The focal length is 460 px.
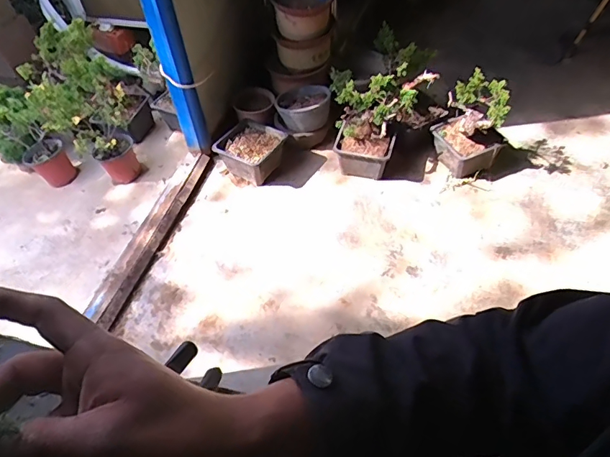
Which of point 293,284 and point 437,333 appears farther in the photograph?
point 293,284

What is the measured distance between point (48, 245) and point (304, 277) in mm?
781

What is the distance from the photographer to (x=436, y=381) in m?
0.300

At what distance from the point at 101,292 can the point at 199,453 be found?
40.92 inches

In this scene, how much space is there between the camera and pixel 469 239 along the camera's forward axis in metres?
1.228

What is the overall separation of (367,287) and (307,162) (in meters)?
0.497

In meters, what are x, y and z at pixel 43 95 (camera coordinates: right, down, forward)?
(-0.796, -0.406, 1.388)

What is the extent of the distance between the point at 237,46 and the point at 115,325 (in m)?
0.934

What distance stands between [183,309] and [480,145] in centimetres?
95.0

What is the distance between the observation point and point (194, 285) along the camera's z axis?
3.808ft

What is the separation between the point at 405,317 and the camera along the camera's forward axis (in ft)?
3.545

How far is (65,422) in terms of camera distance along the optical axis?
0.207 metres

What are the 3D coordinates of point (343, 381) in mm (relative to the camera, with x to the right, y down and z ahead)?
(23, 93, 279)

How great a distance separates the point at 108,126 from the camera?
1520 mm

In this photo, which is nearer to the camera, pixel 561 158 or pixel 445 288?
pixel 445 288

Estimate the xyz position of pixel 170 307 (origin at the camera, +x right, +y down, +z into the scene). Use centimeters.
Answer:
(-33.4, 19.7, 113.1)

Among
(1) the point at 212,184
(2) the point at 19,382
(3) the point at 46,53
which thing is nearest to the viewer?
(2) the point at 19,382

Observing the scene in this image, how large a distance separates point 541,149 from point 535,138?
0.048 metres

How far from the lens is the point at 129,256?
1.209 m

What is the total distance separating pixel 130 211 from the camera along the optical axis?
4.569 feet

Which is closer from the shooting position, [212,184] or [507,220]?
[507,220]

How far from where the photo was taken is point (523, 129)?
1.498m

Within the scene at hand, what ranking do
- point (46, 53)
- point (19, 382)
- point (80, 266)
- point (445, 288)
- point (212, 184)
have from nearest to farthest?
1. point (19, 382)
2. point (445, 288)
3. point (80, 266)
4. point (212, 184)
5. point (46, 53)
